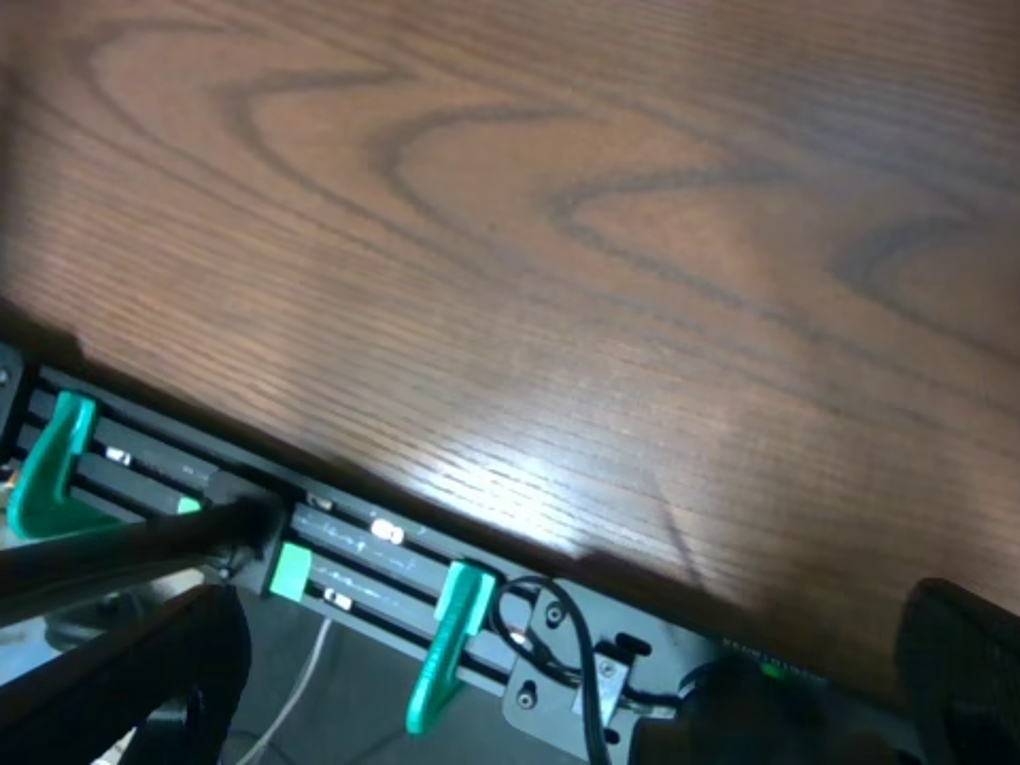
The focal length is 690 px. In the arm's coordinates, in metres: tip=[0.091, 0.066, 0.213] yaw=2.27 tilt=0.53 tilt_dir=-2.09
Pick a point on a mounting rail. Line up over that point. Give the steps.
Mounting rail: pixel (319, 562)
Spot straight below the gripper: (666, 487)
Gap right in the image ≈ -0.163 m
Gap up in the image ≈ -0.038 m
Image right, in the arm's axes = (cos(yaw), sin(yaw)) = (cos(2.27), sin(2.27)) = (-0.644, 0.765)
Image up, in the arm's axes = (-sin(yaw), cos(yaw)) = (-0.765, -0.644)
Move = gap right · image right + gap up · image up = -0.163 · (-0.644, 0.765) + (-0.038) · (-0.765, -0.644) = (0.134, -0.100) m
Target = tip + move = (0.091, 0.066) + (0.134, -0.100) = (0.225, -0.034) m
Distance to move = √(0.134² + (-0.100)²) = 0.167 m
Lined up already (within 0.02 m)? 0.167 ≥ 0.02, so no
